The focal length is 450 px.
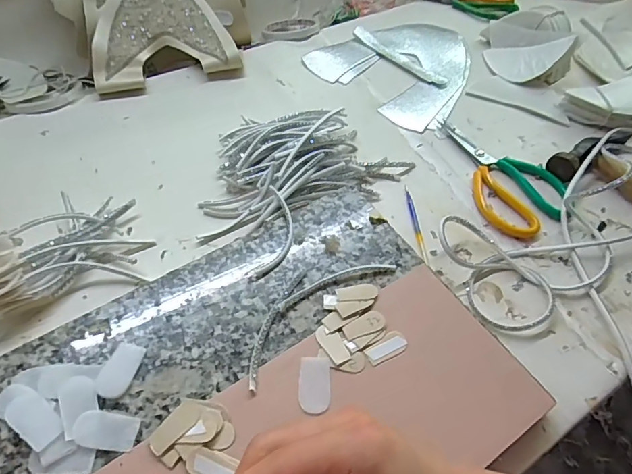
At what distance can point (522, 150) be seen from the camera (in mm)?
574

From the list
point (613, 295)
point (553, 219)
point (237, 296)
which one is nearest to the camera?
point (237, 296)

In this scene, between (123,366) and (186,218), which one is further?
(186,218)

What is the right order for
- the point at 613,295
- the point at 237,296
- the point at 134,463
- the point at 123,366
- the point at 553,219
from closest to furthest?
the point at 134,463 < the point at 123,366 < the point at 237,296 < the point at 613,295 < the point at 553,219

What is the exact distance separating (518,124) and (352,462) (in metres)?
0.54

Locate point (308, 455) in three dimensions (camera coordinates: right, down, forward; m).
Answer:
(-0.003, 0.102, 0.208)

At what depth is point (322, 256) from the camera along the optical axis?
42.8 cm

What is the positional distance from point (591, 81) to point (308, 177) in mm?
476

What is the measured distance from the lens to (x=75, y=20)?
560mm

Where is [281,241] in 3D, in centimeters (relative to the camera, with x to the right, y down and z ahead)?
(-3.4, 0.4, 43.4)

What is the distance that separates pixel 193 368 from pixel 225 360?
0.085ft

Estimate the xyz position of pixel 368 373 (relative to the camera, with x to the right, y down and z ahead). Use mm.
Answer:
(43, 112, 365)

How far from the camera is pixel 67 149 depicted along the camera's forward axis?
520 millimetres

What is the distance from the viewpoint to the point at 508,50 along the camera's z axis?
0.67 m

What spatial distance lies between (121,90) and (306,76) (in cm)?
24.2

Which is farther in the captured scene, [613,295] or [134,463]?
[613,295]

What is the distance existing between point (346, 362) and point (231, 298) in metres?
0.12

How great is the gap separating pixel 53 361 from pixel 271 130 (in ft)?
1.02

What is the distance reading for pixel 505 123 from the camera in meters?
0.60

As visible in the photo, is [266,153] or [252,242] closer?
[252,242]

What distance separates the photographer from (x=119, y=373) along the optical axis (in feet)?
1.15

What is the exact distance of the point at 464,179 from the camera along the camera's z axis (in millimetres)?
530

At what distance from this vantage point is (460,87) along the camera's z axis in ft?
2.07
